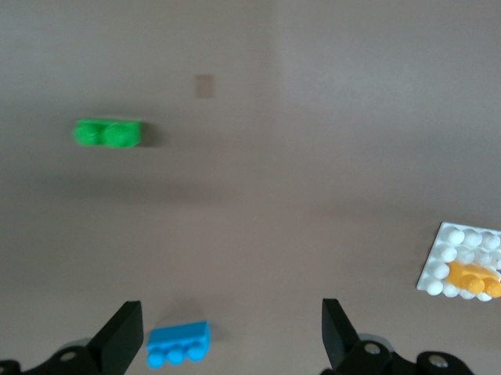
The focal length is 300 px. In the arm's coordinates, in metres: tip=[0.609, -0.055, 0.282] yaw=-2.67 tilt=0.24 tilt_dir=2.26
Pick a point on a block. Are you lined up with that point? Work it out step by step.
Block: at (171, 344)
Spot straight below the gripper: (234, 170)
Error right in the image ≈ -0.110 m
Error up in the image ≈ -0.264 m
Image right, in the arm's axes = (cos(yaw), sin(yaw)) = (cos(-2.67), sin(-2.67)) = (-0.891, -0.454)
Image up, in the arm's axes = (-sin(yaw), cos(yaw)) = (0.454, -0.891)
Move = error right × image right + error up × image up = -0.110 × (-0.891, -0.454) + (-0.264) × (0.454, -0.891) = (-0.022, 0.285) m
New position = tip + move = (0.609, -0.055) + (-0.022, 0.285) = (0.587, 0.230) m
Length of the move = √((-0.022)² + 0.285²) = 0.286 m
Lined up (within 0.02 m)? 0.286 ≥ 0.02, so no
